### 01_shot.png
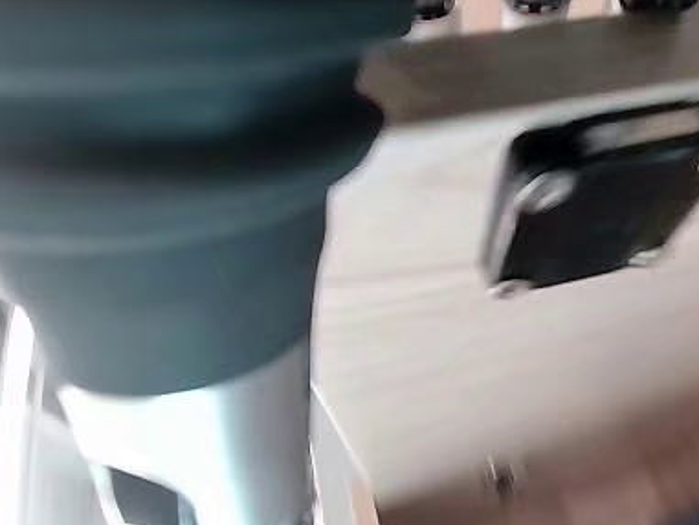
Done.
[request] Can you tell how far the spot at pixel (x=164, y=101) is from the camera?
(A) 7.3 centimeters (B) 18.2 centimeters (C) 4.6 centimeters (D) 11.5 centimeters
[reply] C
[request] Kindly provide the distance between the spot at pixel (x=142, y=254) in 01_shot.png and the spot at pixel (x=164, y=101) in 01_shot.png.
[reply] 1.5 centimeters.
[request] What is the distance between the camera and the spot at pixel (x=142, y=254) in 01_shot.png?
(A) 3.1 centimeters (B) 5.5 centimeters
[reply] B
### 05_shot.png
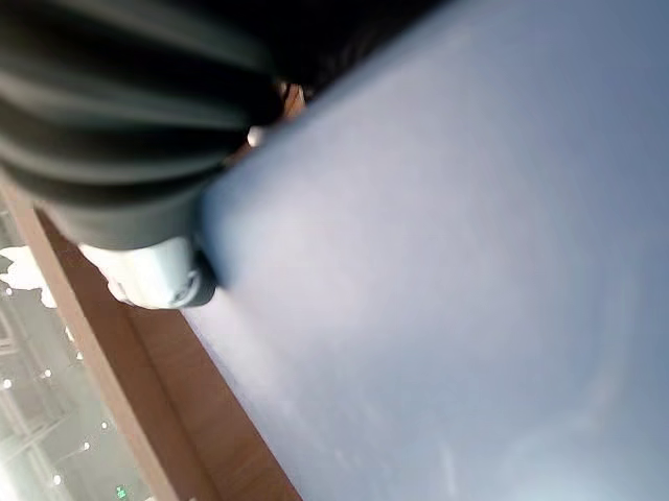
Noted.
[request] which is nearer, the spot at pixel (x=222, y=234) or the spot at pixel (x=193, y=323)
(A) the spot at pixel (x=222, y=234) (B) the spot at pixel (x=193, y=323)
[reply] A
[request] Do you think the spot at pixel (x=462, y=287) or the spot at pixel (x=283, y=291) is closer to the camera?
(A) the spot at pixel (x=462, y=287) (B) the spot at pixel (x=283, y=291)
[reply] A
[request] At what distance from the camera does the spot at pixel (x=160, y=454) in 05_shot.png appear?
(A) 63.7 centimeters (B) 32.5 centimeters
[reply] B
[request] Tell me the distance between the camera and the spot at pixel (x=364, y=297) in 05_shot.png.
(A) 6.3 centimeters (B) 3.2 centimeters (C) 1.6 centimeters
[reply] A
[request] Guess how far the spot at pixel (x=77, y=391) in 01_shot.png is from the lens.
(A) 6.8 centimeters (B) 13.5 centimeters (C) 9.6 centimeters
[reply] A
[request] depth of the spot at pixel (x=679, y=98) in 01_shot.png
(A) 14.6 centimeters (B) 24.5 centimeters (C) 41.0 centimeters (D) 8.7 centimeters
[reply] D
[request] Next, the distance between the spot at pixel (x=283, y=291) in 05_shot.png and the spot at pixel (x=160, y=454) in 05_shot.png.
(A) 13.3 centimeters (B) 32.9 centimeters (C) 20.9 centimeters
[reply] B
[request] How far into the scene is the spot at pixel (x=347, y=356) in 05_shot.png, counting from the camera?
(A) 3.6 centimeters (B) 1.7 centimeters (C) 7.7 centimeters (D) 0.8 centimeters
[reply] C
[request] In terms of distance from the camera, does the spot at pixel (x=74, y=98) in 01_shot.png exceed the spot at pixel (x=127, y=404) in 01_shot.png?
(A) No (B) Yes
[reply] A
